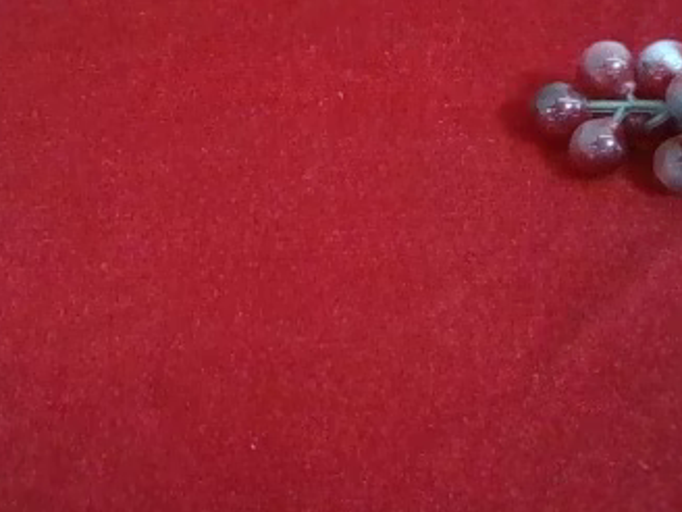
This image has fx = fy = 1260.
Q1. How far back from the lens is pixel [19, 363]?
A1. approx. 15.5 inches

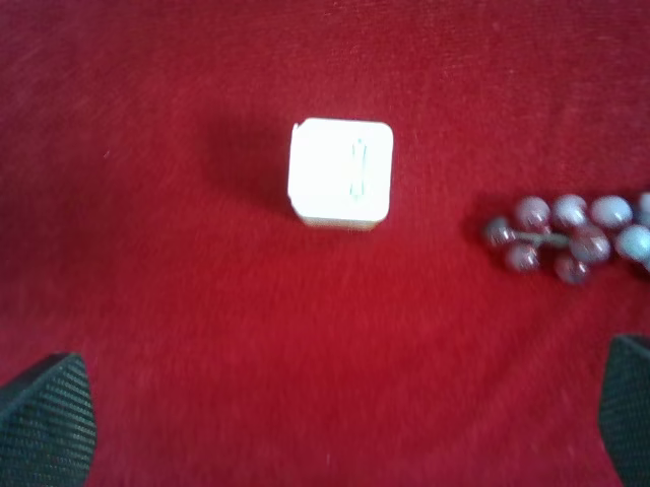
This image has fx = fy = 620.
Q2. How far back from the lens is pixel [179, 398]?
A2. approx. 13.6 inches

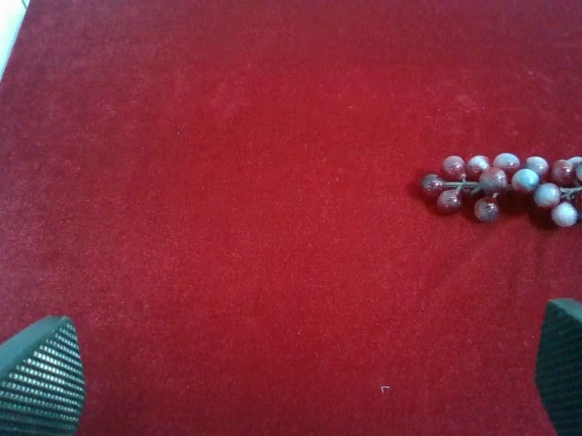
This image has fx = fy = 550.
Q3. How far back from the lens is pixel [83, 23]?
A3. approx. 22.1 inches

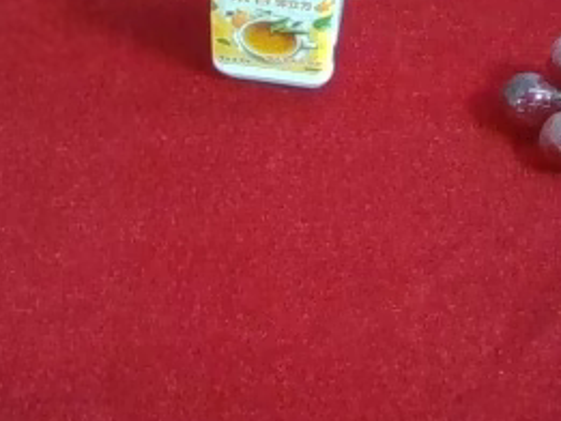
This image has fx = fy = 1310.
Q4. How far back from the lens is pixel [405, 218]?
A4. approx. 16.7 inches

